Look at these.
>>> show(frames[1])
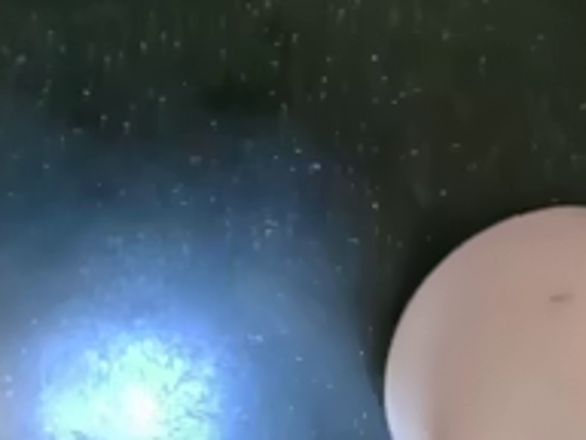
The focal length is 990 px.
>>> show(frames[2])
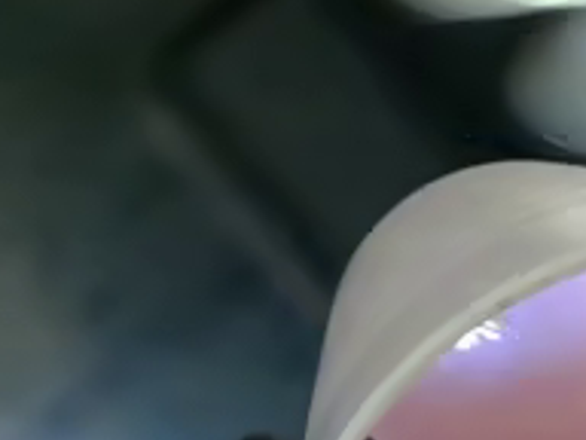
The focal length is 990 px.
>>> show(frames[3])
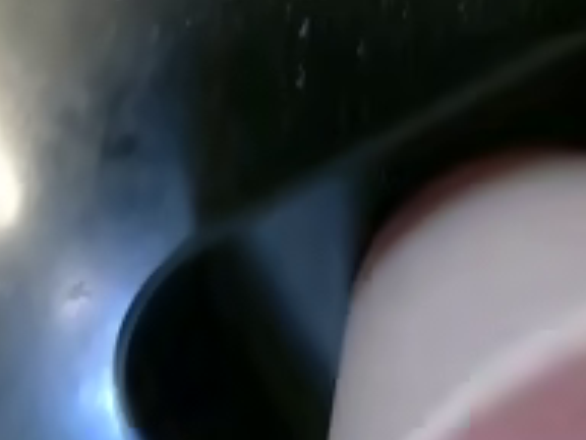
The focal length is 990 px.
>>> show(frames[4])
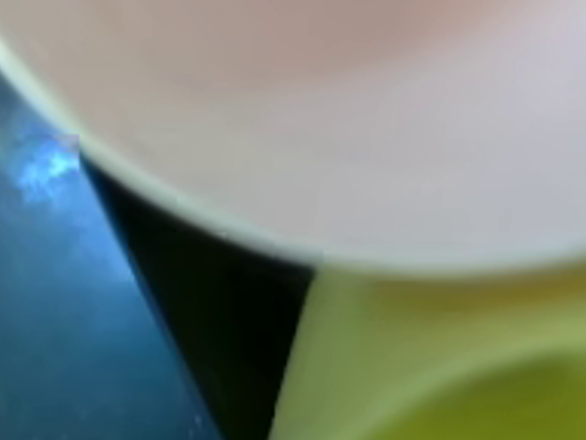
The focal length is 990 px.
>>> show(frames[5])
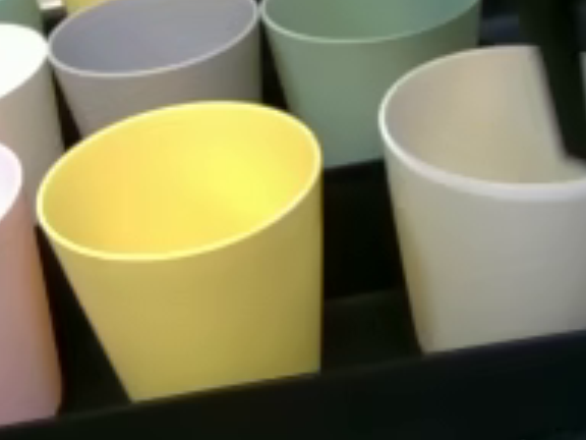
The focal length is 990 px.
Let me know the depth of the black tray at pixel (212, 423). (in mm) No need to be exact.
Approximately 264mm
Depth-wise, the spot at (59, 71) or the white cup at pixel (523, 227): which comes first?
The white cup at pixel (523, 227)
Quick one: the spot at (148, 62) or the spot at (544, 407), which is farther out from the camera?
The spot at (148, 62)
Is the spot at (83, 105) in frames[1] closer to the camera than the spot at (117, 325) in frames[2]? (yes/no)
Yes
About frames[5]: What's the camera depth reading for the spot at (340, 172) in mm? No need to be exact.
Approximately 321mm
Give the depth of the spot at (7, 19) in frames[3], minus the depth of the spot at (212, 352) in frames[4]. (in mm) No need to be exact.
-26mm
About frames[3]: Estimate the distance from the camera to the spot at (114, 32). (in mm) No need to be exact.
Approximately 160mm
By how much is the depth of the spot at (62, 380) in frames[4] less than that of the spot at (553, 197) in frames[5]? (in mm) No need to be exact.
52mm
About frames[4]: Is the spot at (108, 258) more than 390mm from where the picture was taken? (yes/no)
No
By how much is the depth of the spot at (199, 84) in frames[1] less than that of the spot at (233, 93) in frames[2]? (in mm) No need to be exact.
242mm
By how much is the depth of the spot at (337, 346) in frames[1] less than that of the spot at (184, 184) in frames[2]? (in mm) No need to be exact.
219mm
